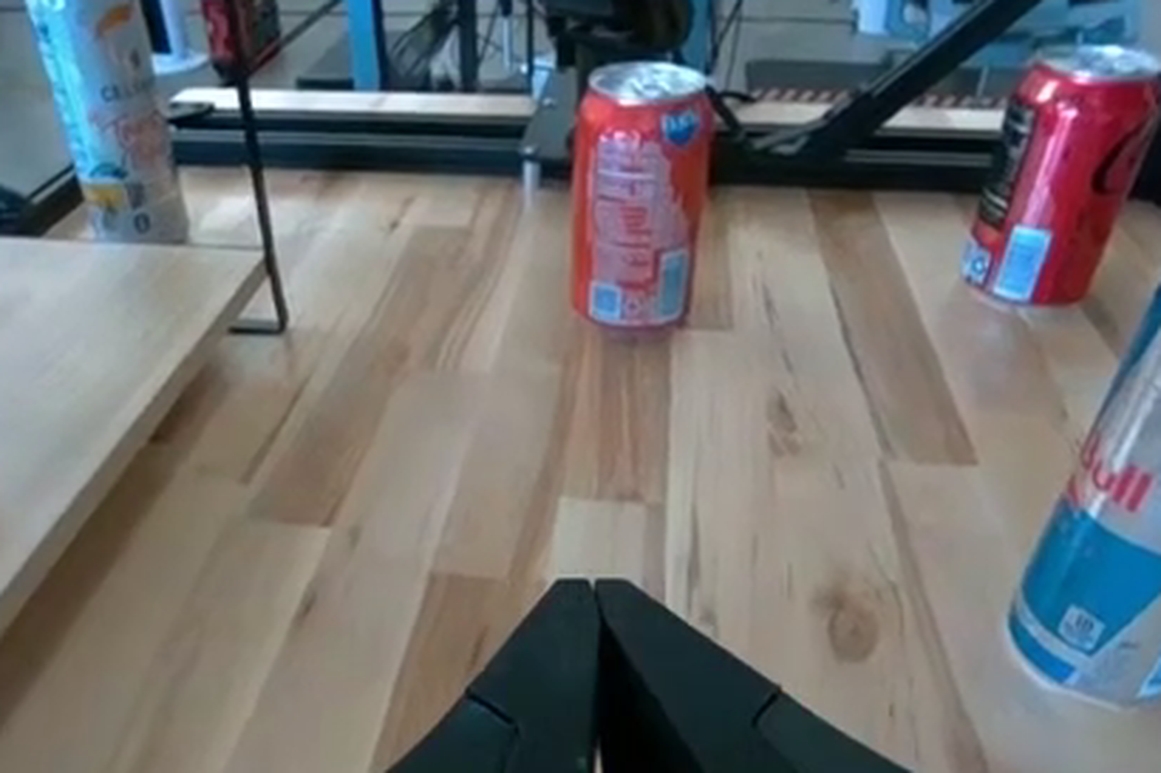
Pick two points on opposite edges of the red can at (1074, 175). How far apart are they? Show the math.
True size ≈ 6.4 cm
Edge pixels: (1001, 146), (1124, 196)
Apparent size = √((1124 − 1001)² + (196 − 146)²) = 133 px
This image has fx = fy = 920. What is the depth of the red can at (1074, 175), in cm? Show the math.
Depth = focal length × true size ÷ apparent size = 920 × 6.4 ÷ 133 = 44.3 cm
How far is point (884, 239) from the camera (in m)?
0.57
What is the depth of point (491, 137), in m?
0.68
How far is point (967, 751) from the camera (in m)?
0.28
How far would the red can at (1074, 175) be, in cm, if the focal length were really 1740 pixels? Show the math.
Depth = focal length × true size ÷ apparent size = 1740 × 6.4 ÷ 133 = 83.7 cm
